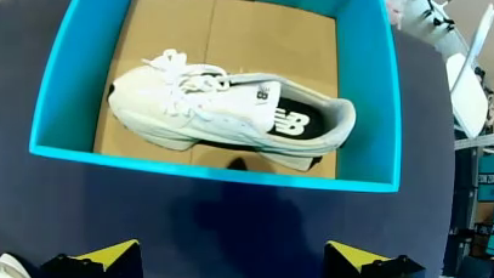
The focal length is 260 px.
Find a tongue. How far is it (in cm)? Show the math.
Location: (253, 102)
Endpoints: (209, 106), (276, 106)
Size in the image = 276 − 209 = 67 px
Actual size ≈ 6.5 cm
Depth = focal length × actual size / size in the image = 260 × 6.5 / 67 = 25.2 cm
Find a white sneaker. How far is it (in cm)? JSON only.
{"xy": [176, 103], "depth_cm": 25.9}
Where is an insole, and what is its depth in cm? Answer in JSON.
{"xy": [297, 120], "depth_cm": 31.1}
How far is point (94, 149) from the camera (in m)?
0.327
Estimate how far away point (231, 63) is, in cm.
35.8
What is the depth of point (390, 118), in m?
0.240
